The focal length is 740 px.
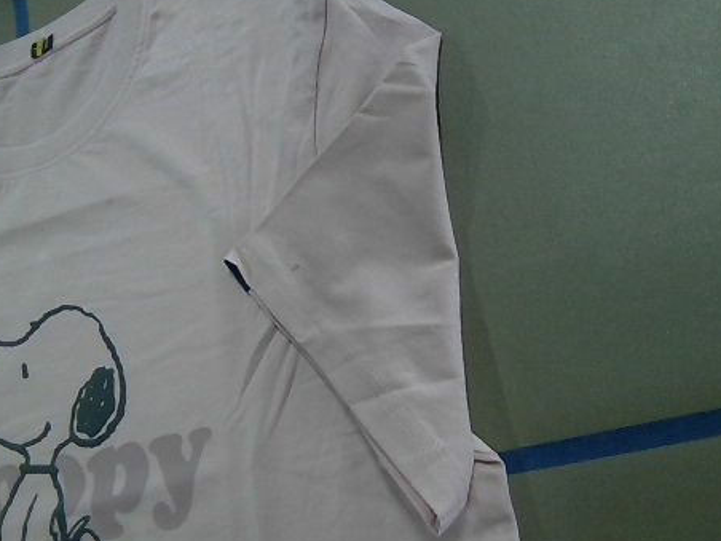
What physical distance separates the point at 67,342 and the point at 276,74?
182mm

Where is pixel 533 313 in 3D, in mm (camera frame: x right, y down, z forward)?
(74, 18, 313)

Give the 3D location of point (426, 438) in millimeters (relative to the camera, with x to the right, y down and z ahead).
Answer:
(27, 69, 299)

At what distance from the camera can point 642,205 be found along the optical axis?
305 millimetres

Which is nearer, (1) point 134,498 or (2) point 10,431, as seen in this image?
(1) point 134,498

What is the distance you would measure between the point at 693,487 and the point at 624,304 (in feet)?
0.25

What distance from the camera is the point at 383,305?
0.34 meters

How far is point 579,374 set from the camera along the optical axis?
299mm

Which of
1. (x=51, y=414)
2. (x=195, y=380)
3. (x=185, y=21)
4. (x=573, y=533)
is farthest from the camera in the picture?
(x=185, y=21)

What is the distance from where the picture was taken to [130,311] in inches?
15.46

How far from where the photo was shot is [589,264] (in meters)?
0.31

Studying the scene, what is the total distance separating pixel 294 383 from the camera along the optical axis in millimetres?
348

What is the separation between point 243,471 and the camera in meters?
0.35

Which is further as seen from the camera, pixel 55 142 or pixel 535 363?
pixel 55 142

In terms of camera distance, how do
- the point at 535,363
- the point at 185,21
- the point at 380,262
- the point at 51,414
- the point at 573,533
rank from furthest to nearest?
the point at 185,21 → the point at 51,414 → the point at 380,262 → the point at 535,363 → the point at 573,533

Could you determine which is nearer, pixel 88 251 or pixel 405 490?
pixel 405 490

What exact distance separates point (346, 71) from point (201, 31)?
0.10 metres

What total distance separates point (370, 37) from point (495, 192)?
0.11 meters

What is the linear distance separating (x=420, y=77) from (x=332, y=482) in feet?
0.64

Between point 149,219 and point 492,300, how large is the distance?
193mm

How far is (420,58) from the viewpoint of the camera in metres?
0.36

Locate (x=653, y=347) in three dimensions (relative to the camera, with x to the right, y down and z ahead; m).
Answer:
(0.117, 0.031, 0.290)

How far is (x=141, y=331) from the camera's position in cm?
38.7
